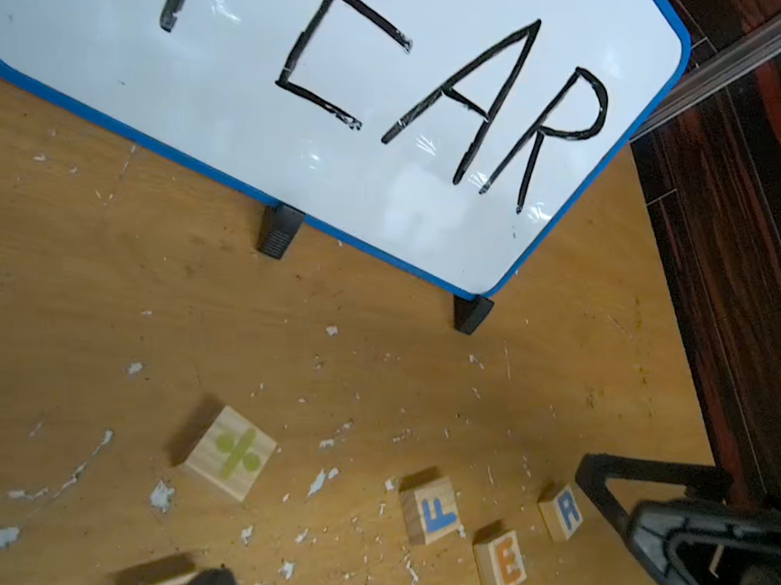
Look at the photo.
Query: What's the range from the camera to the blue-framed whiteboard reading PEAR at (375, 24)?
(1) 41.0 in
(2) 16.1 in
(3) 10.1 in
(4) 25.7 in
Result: (3) 10.1 in
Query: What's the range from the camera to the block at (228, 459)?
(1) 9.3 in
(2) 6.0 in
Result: (1) 9.3 in
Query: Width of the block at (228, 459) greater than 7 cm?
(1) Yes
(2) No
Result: (2) No
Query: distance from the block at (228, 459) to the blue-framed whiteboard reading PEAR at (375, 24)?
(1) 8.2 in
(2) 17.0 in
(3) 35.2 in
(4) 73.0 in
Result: (1) 8.2 in
